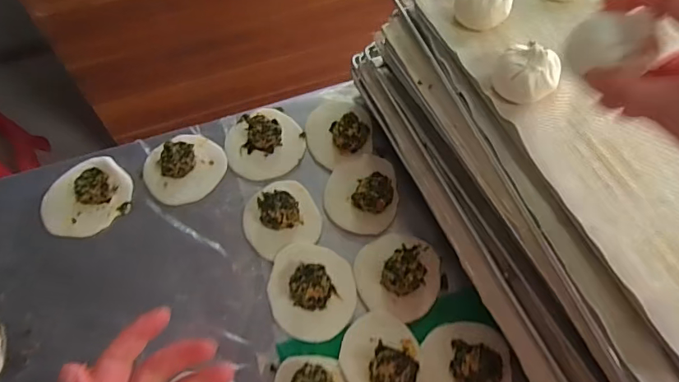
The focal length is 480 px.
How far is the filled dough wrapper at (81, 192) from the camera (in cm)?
54.7
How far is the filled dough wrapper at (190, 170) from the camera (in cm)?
56.0
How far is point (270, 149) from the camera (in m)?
0.560
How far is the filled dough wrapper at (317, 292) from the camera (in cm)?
48.4
